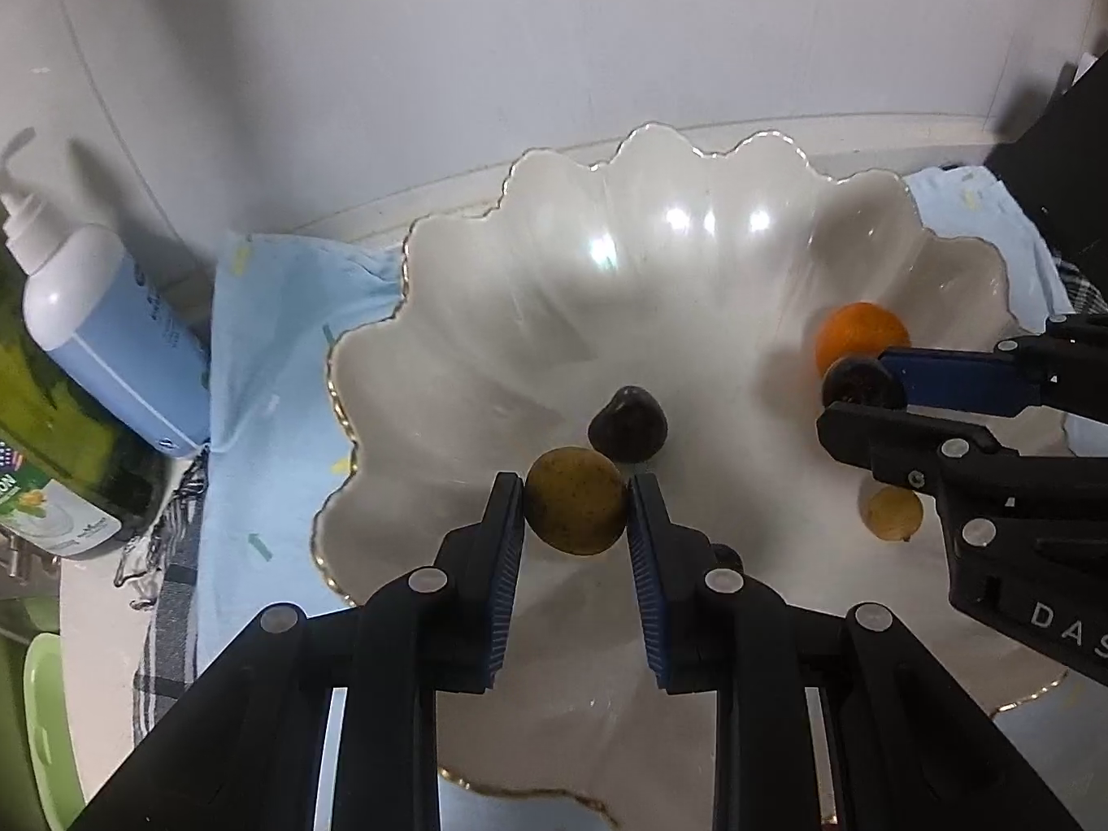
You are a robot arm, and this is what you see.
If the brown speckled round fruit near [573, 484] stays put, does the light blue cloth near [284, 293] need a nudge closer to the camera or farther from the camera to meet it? closer
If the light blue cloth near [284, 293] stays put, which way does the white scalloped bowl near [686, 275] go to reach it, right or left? left
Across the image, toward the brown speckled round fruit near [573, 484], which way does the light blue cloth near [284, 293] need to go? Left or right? right
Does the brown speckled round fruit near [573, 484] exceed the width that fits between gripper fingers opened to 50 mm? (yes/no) no
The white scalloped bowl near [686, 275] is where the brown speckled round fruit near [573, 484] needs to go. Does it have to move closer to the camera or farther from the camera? farther
